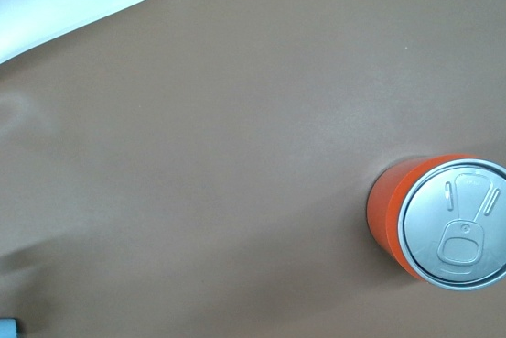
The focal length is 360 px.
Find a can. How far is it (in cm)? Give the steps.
Pixel: (451, 216)
Edges: (428, 280), (471, 155)
Span in the image = √((471 - 428)² + (280 - 155)²) = 132 px
Actual span ≈ 16.3 cm
Depth = focal length × actual span / span in the image = 360 × 16.3 / 132 = 44.5 cm
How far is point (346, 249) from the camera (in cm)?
65.4
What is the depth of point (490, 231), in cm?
43.3
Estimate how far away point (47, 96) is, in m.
0.66
